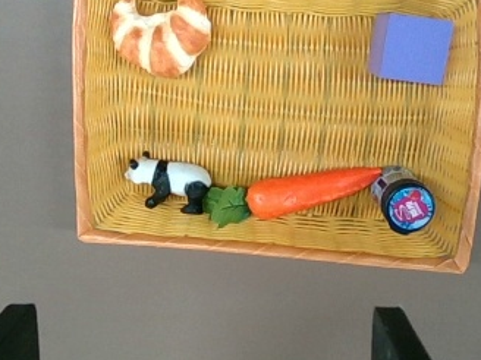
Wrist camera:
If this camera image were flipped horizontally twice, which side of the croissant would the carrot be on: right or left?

right

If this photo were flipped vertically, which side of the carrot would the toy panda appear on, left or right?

left

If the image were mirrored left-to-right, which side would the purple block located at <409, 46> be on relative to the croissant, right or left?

left

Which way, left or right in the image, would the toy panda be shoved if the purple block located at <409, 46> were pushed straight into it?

left

